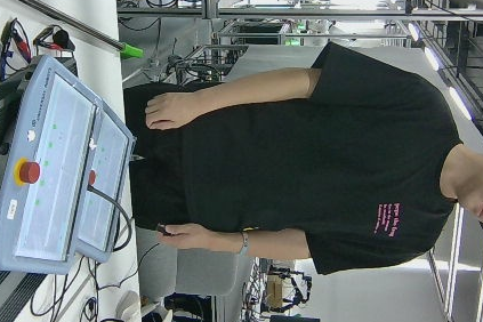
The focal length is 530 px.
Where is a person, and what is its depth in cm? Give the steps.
Pixel: (318, 162)
Opposite edges: (336, 47), (360, 268)
Size in pixels = √((360 - 336)² + (268 - 47)²) = 222 px
True size ≈ 52.4 cm
Depth = focal length × true size / size in pixels = 530 × 52.4 / 222 = 125.1 cm
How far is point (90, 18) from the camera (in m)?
1.093
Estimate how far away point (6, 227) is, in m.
0.699
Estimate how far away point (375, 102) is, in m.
1.164
